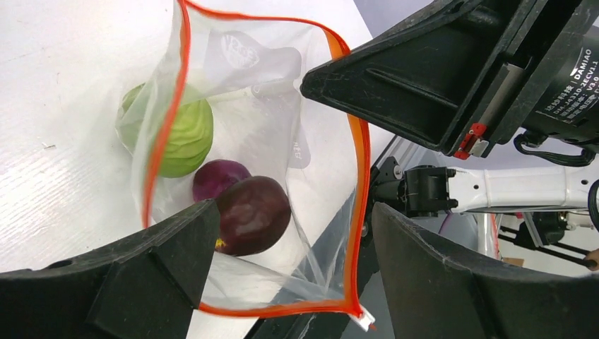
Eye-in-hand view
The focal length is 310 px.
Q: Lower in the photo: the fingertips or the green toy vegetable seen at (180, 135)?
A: the fingertips
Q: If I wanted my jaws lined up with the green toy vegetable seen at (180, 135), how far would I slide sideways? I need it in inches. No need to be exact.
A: left by 5
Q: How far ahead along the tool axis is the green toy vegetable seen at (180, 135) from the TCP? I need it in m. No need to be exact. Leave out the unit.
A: 0.13
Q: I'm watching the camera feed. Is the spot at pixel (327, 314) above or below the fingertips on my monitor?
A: below
